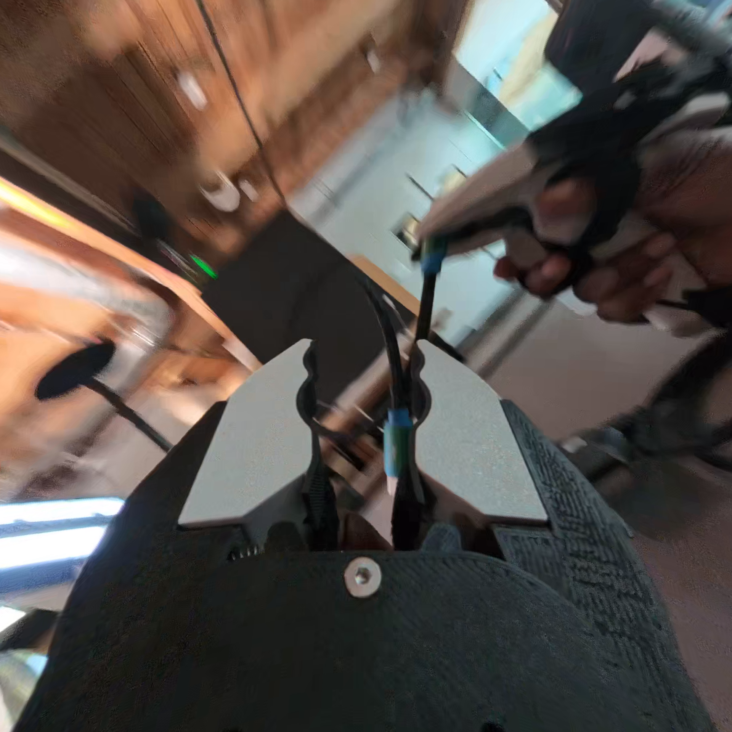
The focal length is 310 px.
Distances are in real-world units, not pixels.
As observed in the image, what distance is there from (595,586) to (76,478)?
20.794ft

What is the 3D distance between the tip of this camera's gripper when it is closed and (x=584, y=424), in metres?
0.247

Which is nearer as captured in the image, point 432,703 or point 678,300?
point 432,703

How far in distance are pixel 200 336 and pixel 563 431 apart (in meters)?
5.430

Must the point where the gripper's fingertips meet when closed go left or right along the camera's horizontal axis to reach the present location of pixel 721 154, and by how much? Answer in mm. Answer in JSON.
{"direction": "right", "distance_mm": 141}

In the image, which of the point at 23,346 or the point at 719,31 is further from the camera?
the point at 23,346

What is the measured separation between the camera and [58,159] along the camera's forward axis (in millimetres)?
2210

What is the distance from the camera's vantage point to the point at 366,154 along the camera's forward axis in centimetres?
480.2

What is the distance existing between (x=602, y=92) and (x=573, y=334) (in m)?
0.366

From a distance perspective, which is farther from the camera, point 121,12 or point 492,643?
point 121,12

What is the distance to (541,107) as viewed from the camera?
4483 millimetres

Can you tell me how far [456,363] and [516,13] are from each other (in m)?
6.866

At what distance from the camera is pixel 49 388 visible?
4.714ft

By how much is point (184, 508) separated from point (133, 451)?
6.014 meters

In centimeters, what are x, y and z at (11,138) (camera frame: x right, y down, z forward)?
(-215.1, -138.1, 186.2)

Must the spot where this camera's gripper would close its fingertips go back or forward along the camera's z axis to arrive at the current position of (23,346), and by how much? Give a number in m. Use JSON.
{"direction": "forward", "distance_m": 2.703}

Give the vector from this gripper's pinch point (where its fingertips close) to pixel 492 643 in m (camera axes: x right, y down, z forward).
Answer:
(0.018, 0.048, -0.101)

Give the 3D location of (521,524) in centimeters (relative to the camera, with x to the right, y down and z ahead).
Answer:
(3.1, 3.1, 6.1)

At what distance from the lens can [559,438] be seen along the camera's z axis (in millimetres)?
290

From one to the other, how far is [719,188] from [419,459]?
170 mm

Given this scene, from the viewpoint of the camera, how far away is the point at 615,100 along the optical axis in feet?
0.388

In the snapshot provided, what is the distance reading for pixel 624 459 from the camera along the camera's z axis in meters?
0.182

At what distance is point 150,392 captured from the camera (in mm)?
4675

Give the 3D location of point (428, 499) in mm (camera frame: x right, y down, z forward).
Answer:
(14, 31, 70)

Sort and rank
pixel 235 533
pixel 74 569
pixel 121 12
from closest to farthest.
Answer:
pixel 235 533 < pixel 74 569 < pixel 121 12

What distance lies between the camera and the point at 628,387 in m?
0.268

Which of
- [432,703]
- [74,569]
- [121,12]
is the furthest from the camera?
[121,12]
